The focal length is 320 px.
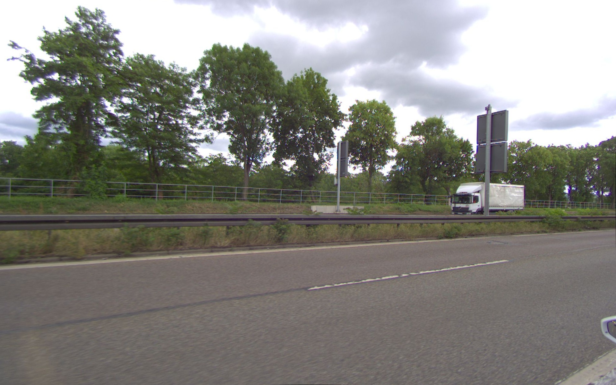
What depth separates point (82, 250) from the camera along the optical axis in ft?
22.2

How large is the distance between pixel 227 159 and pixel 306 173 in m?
8.93

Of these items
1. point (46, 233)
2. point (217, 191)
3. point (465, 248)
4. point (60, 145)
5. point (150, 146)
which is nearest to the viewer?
point (46, 233)

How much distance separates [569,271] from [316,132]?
35.7 m

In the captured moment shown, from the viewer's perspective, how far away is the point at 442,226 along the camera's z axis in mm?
12927

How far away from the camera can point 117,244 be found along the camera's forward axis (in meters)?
7.38

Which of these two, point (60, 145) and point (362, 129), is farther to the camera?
point (362, 129)

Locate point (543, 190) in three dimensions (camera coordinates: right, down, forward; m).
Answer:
(48.36, -0.92, 65.41)

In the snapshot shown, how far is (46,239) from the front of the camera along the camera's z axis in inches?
295

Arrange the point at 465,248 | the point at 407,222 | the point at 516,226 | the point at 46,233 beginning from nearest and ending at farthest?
the point at 46,233
the point at 465,248
the point at 407,222
the point at 516,226

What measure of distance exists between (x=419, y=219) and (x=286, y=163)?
24.4 m

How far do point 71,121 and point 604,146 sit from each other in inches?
3499

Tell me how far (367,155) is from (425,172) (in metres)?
11.0

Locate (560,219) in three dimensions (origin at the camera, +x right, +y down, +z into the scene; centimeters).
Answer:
(1463, 137, 1851)

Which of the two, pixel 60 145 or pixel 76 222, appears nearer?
pixel 76 222

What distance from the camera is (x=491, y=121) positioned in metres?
16.6

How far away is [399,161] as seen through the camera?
4095 cm

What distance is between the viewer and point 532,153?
51.5m

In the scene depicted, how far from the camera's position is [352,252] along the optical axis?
8350 mm

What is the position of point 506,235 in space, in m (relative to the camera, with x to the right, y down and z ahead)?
(8.41, 1.68, 13.53)

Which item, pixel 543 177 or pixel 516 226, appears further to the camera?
pixel 543 177

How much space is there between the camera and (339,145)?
28.6m

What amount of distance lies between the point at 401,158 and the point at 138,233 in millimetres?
37527
